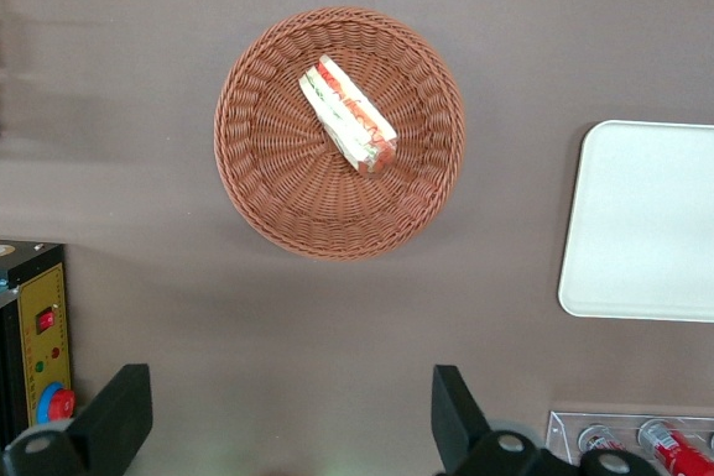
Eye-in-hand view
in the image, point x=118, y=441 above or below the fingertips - Below.
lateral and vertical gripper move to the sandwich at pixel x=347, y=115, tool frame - 3 cm to the right; 10 cm up.
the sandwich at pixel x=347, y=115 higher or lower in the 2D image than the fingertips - Higher.
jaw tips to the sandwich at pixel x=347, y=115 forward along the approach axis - 37 cm.
